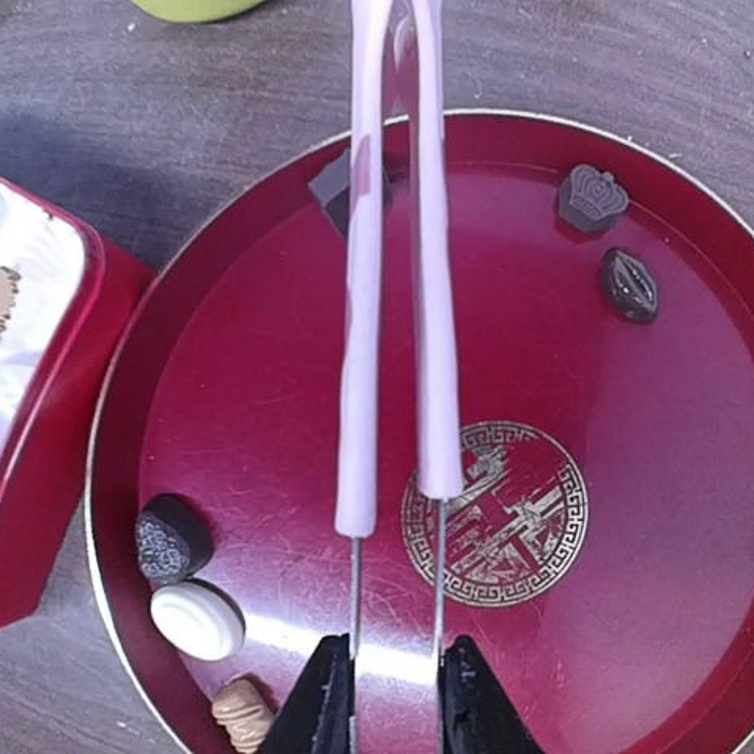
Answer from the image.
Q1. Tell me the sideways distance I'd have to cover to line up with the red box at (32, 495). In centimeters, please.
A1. left: 13.4cm

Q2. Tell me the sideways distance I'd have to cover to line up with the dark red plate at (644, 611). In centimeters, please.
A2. right: 10.0cm

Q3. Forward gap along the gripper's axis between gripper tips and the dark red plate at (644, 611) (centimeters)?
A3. around 6.6cm

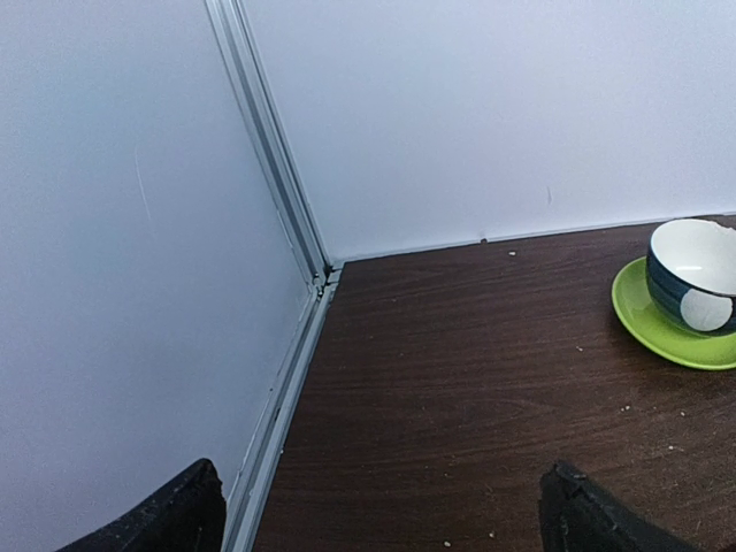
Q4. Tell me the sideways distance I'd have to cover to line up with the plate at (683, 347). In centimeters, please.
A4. right: 23.4cm

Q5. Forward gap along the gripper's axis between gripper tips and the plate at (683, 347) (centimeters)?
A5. around 13.2cm

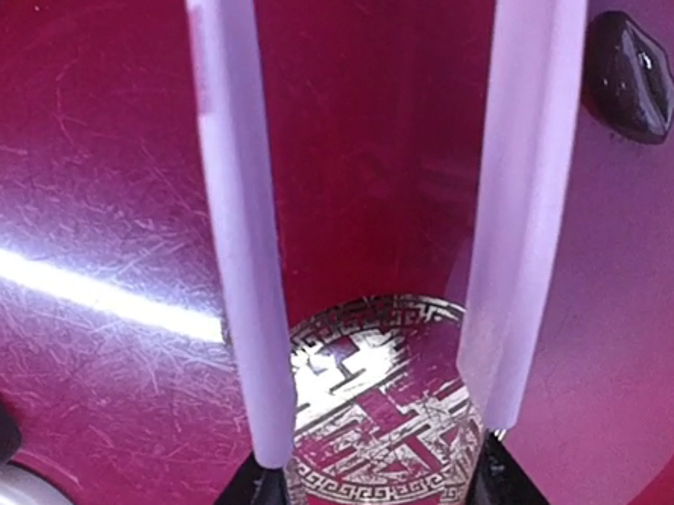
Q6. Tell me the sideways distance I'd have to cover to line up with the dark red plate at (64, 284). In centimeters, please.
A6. left: 7.6cm

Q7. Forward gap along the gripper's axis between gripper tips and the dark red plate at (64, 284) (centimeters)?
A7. around 2.6cm

